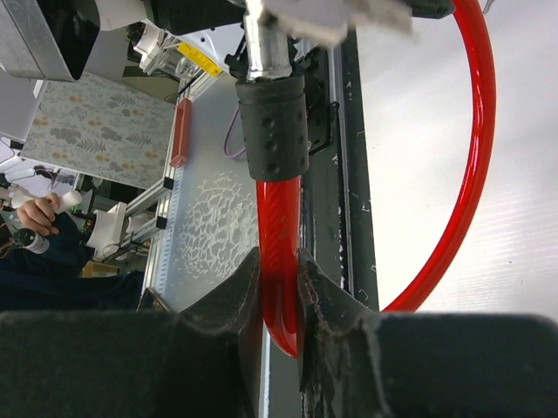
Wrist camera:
The image puts the spot at pixel 4,168 at a depth of 2.8 meters.
For the spot at pixel 30,103 versus the spot at pixel 52,178, the deeper object is the spot at pixel 52,178.
The distance between the lens and the spot at pixel 68,124 is 2.1 meters.
The z-distance from the camera to the spot at pixel 154,102 is 2.5 meters.
Comparing how far the spot at pixel 43,112 and the spot at pixel 159,336 are from the camera, the nearer is the spot at pixel 159,336.
